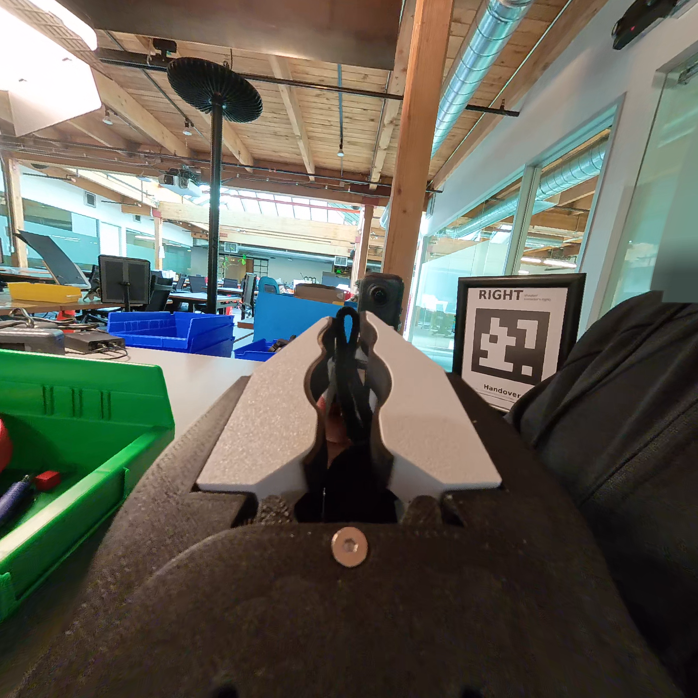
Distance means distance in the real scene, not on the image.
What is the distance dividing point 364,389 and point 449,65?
153.43 inches

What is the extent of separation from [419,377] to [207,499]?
65 mm

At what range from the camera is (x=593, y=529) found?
19.2 centimetres

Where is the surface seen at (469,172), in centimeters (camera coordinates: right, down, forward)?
(166.2, -244.2, 405.1)

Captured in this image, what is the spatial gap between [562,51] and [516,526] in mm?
3818

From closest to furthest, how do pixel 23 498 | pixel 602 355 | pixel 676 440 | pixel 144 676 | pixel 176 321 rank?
pixel 144 676, pixel 676 440, pixel 23 498, pixel 602 355, pixel 176 321

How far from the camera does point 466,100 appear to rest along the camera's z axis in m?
2.328

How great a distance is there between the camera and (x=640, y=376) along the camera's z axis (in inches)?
9.68

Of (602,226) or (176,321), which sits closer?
(176,321)

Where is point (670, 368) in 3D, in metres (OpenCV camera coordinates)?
(0.253, 0.015, 0.231)

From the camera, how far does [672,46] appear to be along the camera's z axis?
5.021 ft

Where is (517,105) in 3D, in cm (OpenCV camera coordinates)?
(173.3, -250.8, 301.8)

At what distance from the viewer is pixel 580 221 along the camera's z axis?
3446 millimetres

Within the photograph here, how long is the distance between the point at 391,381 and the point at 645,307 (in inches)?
13.94

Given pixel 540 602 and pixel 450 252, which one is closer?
pixel 540 602

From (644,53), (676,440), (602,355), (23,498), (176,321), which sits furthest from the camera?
(644,53)

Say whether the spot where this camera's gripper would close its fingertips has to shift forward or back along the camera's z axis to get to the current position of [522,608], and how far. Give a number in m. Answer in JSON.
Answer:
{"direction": "back", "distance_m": 0.109}

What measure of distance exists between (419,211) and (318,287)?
970 millimetres

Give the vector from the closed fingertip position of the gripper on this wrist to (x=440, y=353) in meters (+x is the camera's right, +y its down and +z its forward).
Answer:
(1.517, 0.086, 4.709)

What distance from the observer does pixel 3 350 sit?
24.9 cm

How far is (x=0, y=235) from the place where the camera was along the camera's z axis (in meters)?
4.964

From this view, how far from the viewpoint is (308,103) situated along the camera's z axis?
3.795 meters

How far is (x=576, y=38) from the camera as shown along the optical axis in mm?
2244

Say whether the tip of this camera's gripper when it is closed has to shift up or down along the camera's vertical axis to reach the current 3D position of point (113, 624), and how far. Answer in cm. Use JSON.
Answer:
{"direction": "down", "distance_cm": 5.7}

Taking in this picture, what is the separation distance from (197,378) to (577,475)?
1.786 feet

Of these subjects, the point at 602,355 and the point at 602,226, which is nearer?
the point at 602,355

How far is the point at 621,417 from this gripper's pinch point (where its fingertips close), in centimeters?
24.2
